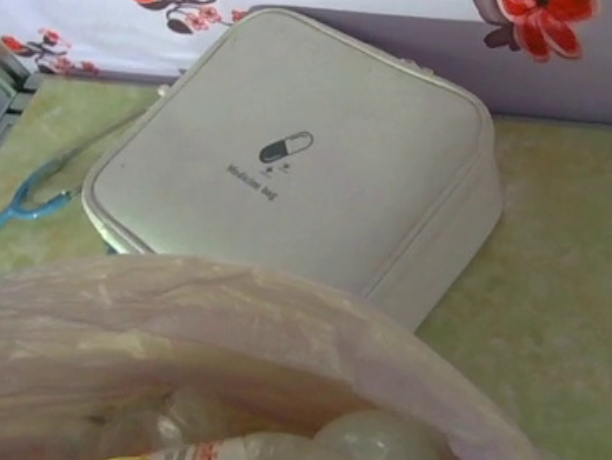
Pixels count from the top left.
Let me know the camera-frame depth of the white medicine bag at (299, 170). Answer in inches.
It's roughly 17.8 inches from the lens.

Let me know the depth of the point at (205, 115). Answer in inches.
It's roughly 20.0 inches from the lens.

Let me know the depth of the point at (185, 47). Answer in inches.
It's roughly 25.1 inches from the lens.

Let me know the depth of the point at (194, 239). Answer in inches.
It's roughly 17.9 inches from the lens.

